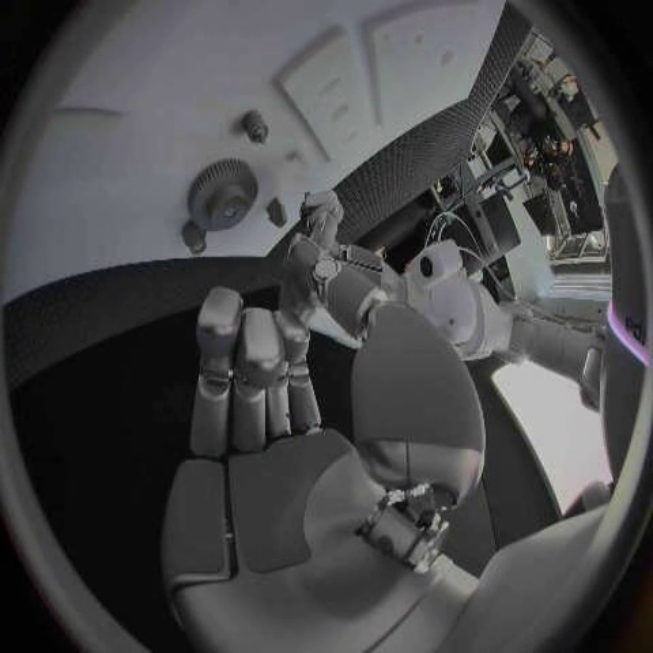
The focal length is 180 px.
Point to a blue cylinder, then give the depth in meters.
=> I can't spot any blue cylinder.
Which has the larger depth value, the grey gear at column 221, row 195 or point column 346, row 128? Tell me briefly.
=> I think point column 346, row 128.
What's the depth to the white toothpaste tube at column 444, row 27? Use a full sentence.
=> I don't see any white toothpaste tube in this image.
I'm trying to tell which is farther from the camera, point column 323, row 181 or point column 378, row 184. Tell me briefly.
=> That would be point column 378, row 184.
